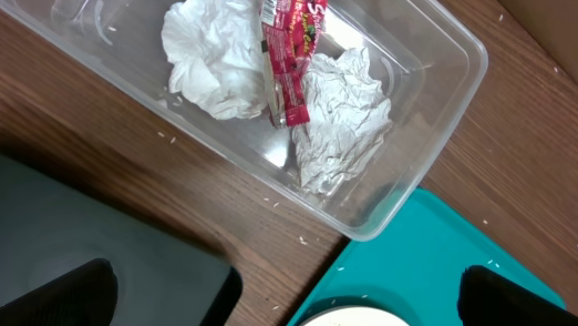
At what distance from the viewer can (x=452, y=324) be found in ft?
1.395

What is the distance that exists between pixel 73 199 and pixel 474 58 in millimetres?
365

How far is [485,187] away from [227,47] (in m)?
0.327

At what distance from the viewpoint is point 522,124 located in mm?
413

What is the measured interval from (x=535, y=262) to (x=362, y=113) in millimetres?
302

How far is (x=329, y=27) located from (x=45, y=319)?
33.4cm

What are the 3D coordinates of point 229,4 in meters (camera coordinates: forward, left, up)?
(0.310, 0.052, 0.138)

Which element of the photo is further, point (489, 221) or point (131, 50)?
point (489, 221)

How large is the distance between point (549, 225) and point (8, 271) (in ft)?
1.920

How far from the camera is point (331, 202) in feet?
1.230

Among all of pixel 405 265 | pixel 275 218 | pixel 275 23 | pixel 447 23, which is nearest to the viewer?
pixel 447 23

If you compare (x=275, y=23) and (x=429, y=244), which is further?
(x=429, y=244)

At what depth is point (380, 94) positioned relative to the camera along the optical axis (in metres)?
0.355

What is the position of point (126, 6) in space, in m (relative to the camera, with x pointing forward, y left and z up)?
(0.316, 0.145, 0.140)

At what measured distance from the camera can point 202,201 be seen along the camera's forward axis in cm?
35.3

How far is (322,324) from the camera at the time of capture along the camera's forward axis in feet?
1.268

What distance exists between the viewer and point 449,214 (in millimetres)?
397

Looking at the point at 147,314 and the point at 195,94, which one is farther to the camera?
the point at 147,314

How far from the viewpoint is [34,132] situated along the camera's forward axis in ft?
1.041

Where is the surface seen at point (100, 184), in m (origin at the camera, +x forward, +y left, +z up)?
(0.333, 0.175, -0.020)

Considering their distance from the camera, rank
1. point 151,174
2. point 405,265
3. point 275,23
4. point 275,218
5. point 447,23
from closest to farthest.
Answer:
point 447,23, point 275,23, point 151,174, point 275,218, point 405,265

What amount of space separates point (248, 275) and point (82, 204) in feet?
0.565

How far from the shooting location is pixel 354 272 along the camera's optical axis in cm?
39.2
